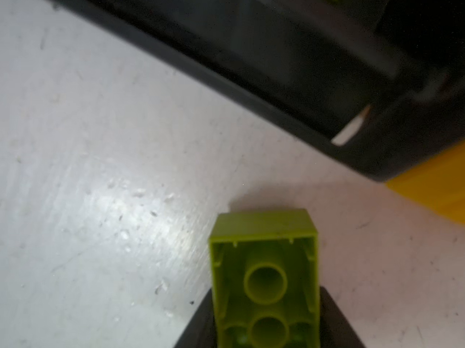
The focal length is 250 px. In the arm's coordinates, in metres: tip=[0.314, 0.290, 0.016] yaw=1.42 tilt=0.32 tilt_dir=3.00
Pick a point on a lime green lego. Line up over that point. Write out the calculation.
Lime green lego: pixel (263, 246)
Spot straight below the gripper: (260, 301)
Error right in the image ≈ 0.001 m
Error up in the image ≈ 0.026 m
Image right, in the arm's axes = (cos(yaw), sin(yaw)) = (cos(1.42), sin(1.42)) = (0.150, 0.989)
Image up, in the arm's axes = (-sin(yaw), cos(yaw)) = (-0.989, 0.150)
Move = error right × image right + error up × image up = 0.001 × (0.150, 0.989) + 0.026 × (-0.989, 0.150) = (-0.026, 0.005) m
Goal = tip + move = (0.314, 0.290) + (-0.026, 0.005) = (0.288, 0.295) m
Distance to move = √((-0.026)² + 0.005²) = 0.026 m
Already lined up (within 0.02 m)? 0.026 ≥ 0.02, so no
